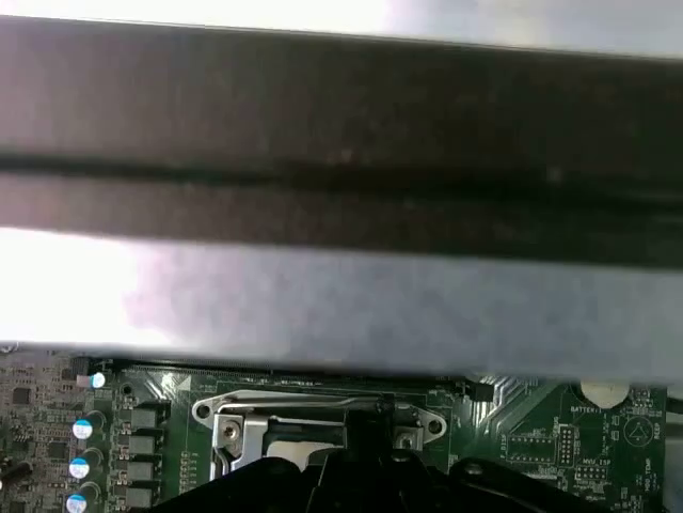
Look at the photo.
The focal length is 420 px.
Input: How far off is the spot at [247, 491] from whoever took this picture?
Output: 10.0 cm
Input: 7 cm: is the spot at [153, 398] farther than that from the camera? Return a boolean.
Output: true
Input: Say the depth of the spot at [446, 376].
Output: 17.2 cm
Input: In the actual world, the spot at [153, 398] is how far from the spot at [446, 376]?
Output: 12.0 cm
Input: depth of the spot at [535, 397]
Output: 17.4 cm
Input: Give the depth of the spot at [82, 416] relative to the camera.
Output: 17.2 cm
